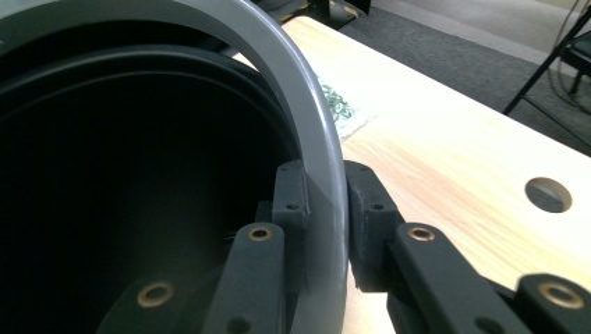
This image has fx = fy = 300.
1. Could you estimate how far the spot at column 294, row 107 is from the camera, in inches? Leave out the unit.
4.0
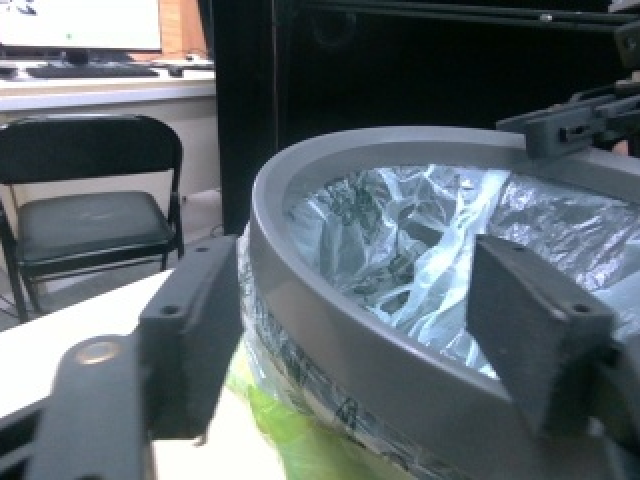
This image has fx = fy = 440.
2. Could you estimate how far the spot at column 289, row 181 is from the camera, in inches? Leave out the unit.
7.9
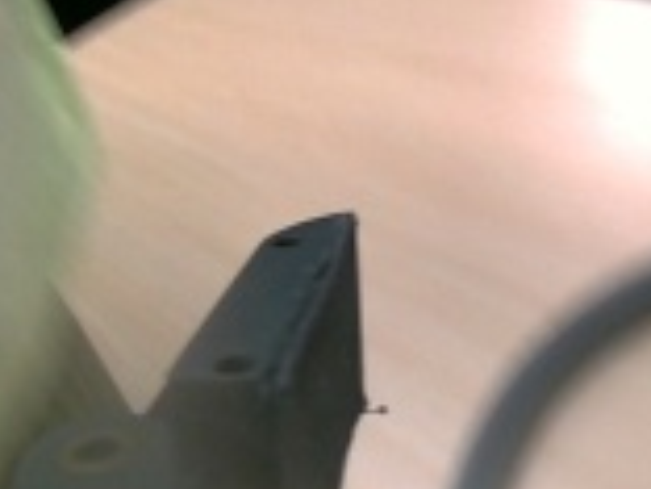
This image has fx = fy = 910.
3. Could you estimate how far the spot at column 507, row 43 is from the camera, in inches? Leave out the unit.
20.1
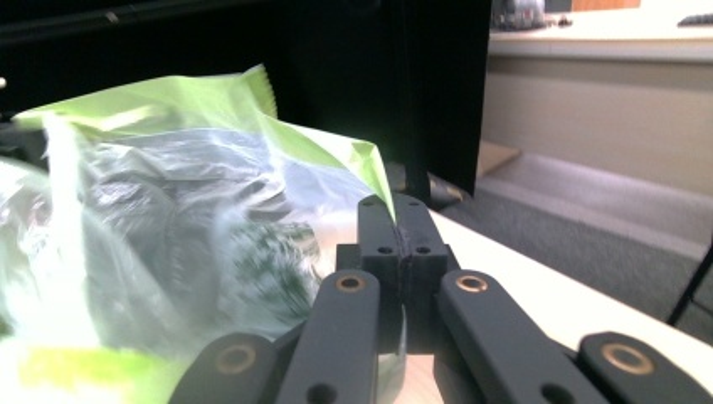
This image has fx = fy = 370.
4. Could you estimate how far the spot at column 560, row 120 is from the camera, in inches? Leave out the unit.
58.3
